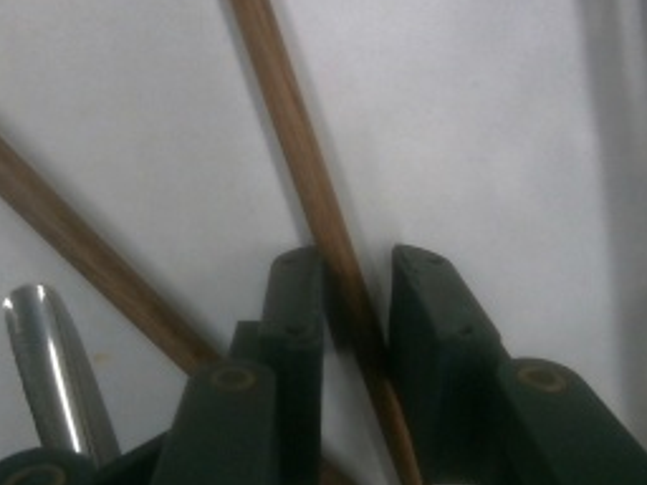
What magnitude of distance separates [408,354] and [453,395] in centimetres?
1.3

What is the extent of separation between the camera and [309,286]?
0.264 feet

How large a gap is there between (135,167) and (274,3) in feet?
0.13

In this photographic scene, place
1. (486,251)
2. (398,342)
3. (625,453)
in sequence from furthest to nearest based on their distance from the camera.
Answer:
(486,251), (398,342), (625,453)

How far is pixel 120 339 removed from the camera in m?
0.11

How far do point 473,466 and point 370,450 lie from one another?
4.3cm

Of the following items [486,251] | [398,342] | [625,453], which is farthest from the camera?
[486,251]

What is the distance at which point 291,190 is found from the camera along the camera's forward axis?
106 millimetres

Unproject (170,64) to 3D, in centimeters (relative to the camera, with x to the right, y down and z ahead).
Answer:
(-2.8, -3.3, 10.1)

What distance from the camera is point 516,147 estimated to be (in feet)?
0.36

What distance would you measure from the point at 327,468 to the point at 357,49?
0.08 metres

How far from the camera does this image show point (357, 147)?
106 mm

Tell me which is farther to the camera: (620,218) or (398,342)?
(620,218)

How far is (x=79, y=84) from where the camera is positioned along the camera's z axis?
100 mm

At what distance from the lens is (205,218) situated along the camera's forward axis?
10.5cm

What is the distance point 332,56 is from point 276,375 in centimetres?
6.3

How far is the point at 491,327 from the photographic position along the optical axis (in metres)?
0.07

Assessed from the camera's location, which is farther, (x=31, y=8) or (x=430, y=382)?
(x=31, y=8)

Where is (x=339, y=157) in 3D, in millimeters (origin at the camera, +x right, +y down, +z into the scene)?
(3, -16, 106)

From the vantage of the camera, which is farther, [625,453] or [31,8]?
[31,8]

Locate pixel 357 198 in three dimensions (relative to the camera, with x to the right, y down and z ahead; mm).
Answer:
(7, -9, 107)

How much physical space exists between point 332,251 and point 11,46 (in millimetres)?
69

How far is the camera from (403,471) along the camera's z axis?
0.11 m
